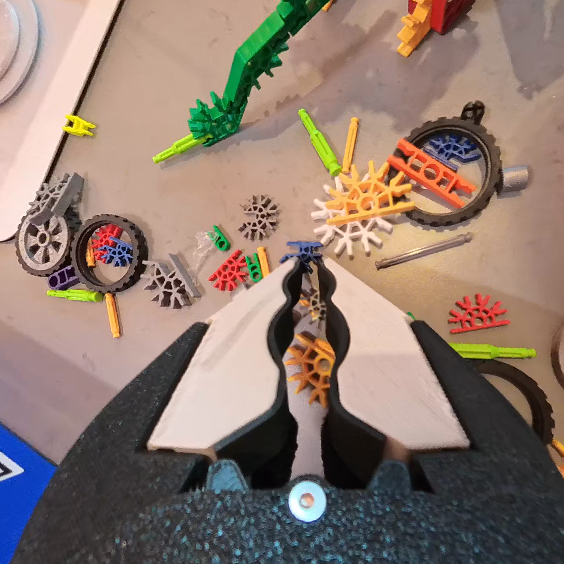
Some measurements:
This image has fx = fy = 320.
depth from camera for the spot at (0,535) ~15 centimeters
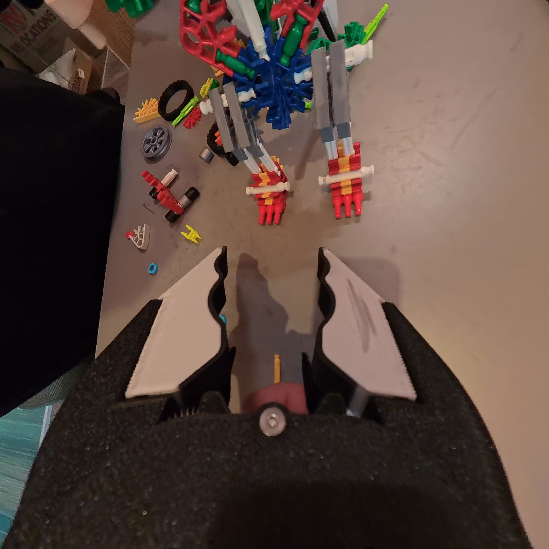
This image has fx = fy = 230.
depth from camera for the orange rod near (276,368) ~15 centimeters
